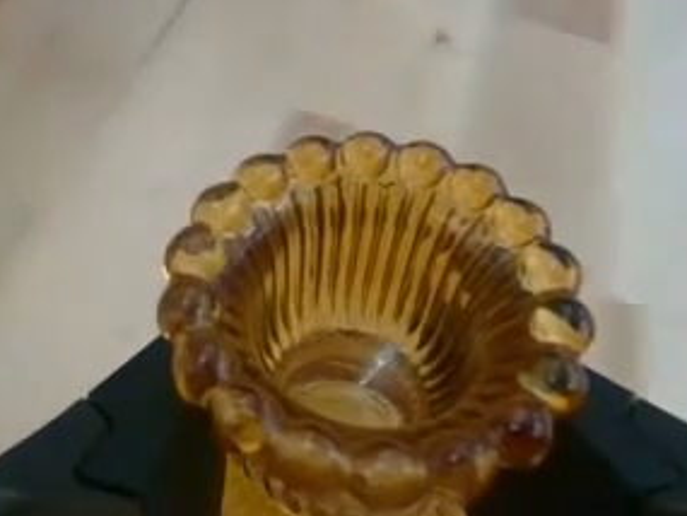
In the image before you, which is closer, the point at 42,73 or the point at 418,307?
the point at 418,307

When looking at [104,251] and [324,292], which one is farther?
[104,251]

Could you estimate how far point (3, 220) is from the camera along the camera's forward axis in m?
0.21

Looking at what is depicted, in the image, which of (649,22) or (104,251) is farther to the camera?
(649,22)

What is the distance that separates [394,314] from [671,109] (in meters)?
0.21

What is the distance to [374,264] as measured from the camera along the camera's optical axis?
100 mm

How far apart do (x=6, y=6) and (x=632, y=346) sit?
232 millimetres

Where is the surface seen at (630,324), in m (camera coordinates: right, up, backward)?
(0.074, -0.017, -0.213)

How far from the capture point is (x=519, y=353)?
0.274 feet

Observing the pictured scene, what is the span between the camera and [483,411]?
8.2 centimetres

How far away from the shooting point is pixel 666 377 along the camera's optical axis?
0.673ft

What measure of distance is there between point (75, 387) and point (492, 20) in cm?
19.0

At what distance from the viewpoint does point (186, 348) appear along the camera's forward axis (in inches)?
3.16

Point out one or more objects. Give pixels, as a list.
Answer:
- amber glass holder (372,331)

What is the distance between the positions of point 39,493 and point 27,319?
0.508ft

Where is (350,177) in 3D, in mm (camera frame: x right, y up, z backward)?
(1, 10, -94)

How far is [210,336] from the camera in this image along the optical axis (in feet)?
0.27

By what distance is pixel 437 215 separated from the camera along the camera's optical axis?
0.09 m
